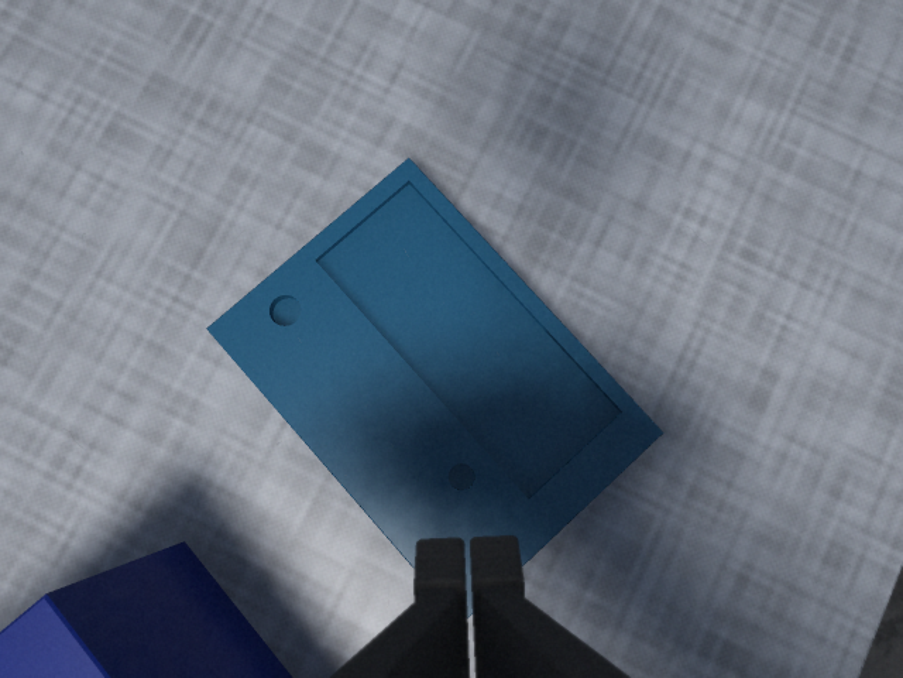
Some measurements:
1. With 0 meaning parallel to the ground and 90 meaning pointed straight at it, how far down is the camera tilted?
82°
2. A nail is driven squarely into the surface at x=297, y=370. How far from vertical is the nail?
0°
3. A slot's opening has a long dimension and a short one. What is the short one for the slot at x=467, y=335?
53 millimeters
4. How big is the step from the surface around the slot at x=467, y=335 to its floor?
4 millimeters
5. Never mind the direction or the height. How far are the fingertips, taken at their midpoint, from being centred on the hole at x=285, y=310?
112 millimeters
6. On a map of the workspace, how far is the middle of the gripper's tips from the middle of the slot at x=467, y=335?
77 millimeters
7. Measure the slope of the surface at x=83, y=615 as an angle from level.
90°
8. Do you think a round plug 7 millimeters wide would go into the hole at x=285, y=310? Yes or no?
yes
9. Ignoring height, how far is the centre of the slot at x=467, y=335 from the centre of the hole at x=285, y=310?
77 millimeters
